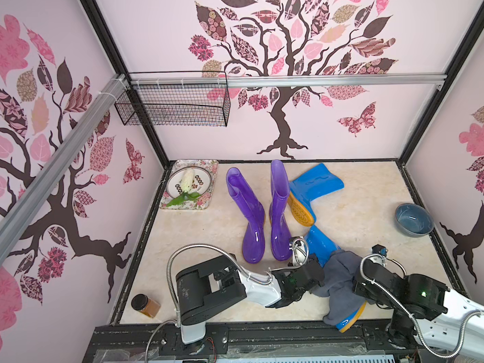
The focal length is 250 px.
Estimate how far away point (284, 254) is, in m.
0.880
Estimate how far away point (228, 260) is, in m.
0.482
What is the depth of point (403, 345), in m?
0.657
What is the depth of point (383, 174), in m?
1.180
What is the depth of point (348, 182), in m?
1.140
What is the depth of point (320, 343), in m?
0.743
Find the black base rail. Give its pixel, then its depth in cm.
(305, 342), 76.1 cm
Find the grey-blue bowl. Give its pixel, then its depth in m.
(412, 220), 1.008 m
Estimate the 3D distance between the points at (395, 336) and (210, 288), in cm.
51.2
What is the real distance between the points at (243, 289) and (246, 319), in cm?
39.3
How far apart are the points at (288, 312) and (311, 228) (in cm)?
28.8
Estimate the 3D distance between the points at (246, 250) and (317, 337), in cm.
35.6
